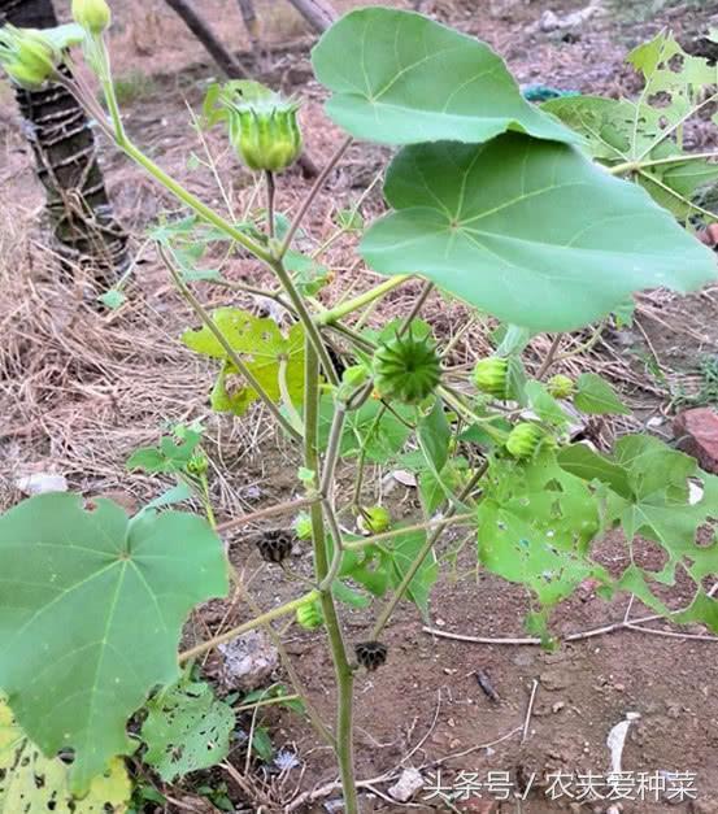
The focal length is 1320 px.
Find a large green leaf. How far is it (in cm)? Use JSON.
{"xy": [530, 233], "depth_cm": 39.4}
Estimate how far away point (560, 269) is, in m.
0.375
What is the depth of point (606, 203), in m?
0.395
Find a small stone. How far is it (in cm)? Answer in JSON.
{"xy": [248, 660], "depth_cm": 63.7}
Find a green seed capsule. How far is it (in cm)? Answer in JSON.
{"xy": [262, 126], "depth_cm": 37.4}
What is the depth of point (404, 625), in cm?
69.4
